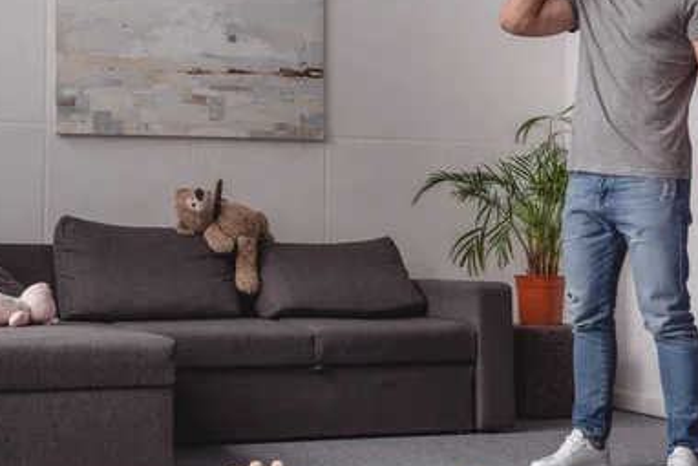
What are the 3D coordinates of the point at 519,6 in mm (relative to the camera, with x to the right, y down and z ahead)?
(493, -654, 3513)

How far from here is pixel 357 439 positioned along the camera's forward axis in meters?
4.41

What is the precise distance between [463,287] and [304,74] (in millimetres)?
1283

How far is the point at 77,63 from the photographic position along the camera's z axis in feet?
16.4

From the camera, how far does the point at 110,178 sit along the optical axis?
508 centimetres

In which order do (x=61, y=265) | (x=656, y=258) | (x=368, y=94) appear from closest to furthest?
(x=656, y=258) < (x=61, y=265) < (x=368, y=94)

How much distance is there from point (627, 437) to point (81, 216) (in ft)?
7.70

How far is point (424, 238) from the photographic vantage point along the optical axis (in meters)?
5.55

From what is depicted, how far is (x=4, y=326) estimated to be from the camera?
3846mm

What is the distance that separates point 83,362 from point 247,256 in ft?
4.97

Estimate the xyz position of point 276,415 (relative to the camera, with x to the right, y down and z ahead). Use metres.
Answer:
(-0.26, 0.65, 4.30)

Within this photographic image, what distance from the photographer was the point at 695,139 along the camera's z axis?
490 centimetres

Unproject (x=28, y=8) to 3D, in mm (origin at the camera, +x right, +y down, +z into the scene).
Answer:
(-1332, -934, 4981)

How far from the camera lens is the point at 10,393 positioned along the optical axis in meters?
3.33

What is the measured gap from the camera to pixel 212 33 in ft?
17.0

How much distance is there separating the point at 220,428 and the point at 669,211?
1.75 metres

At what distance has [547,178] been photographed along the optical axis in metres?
5.33

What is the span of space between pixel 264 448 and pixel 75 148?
1.62m

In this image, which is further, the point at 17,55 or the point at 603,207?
the point at 17,55

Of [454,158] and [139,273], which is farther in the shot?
[454,158]

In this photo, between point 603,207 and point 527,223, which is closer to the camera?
point 603,207

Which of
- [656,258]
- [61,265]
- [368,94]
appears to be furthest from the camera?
[368,94]

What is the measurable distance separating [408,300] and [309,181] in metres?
0.84
